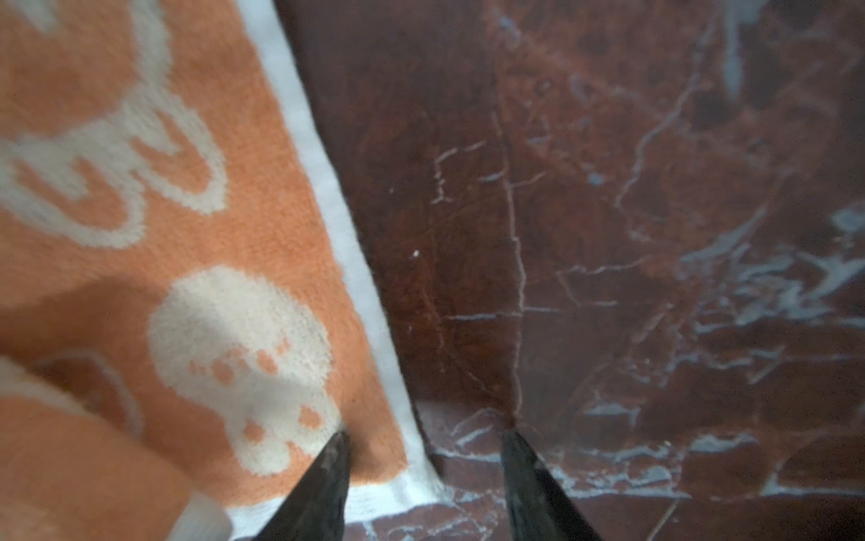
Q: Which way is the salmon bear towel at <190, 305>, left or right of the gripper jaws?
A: Left.
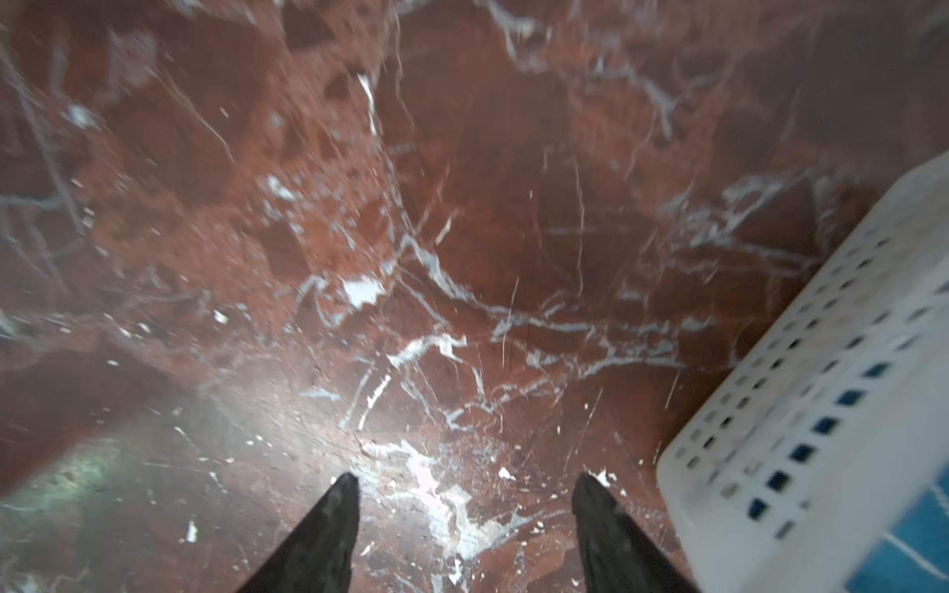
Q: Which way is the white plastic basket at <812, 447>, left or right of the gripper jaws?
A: Right.
